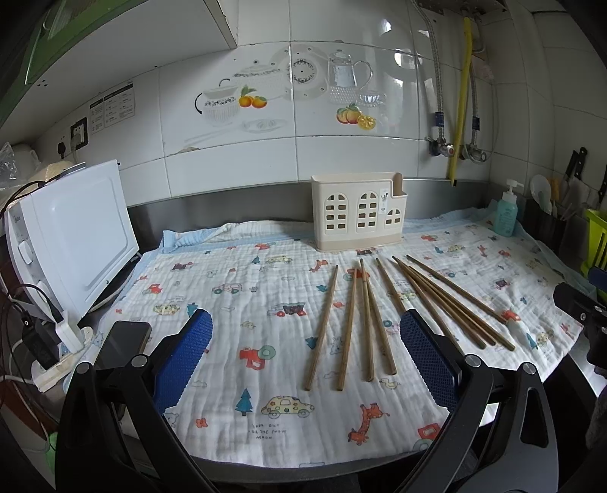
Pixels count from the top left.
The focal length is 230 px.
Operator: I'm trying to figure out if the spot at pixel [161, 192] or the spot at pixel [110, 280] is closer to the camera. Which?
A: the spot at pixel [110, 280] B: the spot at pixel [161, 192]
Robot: A
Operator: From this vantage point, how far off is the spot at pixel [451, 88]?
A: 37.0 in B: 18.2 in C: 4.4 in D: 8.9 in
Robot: B
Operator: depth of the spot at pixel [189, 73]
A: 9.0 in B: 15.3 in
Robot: B
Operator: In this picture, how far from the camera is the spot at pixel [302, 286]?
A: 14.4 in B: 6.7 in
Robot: A
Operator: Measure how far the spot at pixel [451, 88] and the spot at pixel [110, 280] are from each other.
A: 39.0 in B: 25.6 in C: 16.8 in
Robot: A
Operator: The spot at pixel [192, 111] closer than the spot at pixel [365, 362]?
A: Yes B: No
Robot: B
